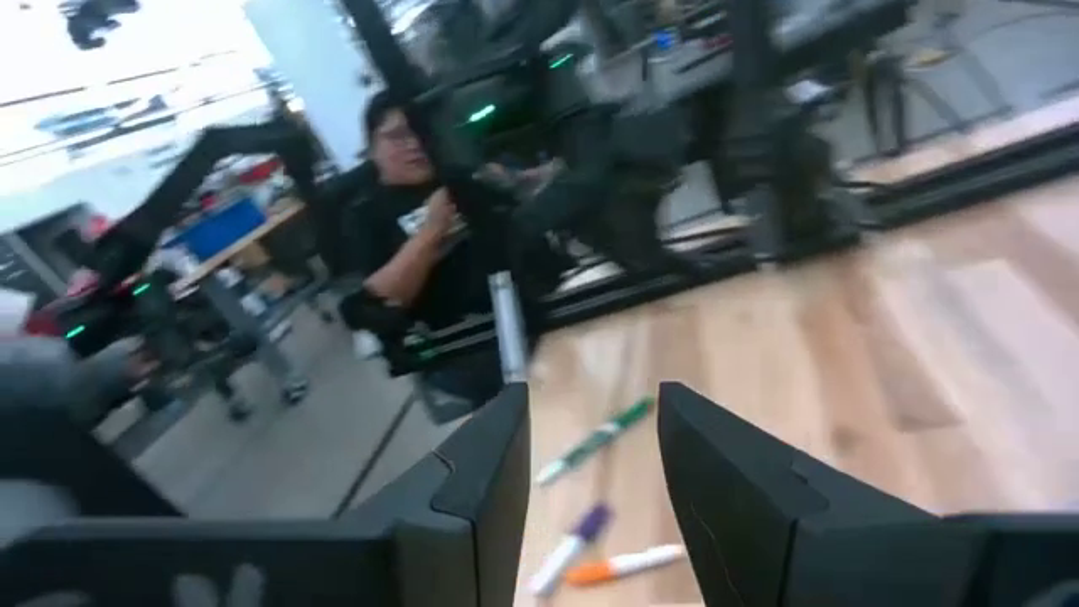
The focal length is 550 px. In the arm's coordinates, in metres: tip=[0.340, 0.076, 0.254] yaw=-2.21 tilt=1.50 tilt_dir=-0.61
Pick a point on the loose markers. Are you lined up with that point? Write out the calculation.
Loose markers: pixel (594, 439)
Going straight down, the gripper lands: below the image
Offset right in the image ~ -0.073 m
Offset up in the image ~ 0.327 m
Image right, in the arm's axes = (cos(yaw), sin(yaw)) = (cos(-2.21), sin(-2.21)) = (-0.597, -0.803)
Image up, in the arm's axes = (-sin(yaw), cos(yaw)) = (0.803, -0.597)
Move = offset right * image right + offset up * image up = -0.073 * (-0.597, -0.803) + 0.327 * (0.803, -0.597) = (0.306, -0.137) m
Goal = tip + move = (0.340, 0.076) + (0.306, -0.137) = (0.646, -0.061) m
Length of the move = sqrt(0.306**2 + (-0.137)**2) = 0.335 m
Lined up (within 0.02 m)? 0.335 >= 0.02, so no
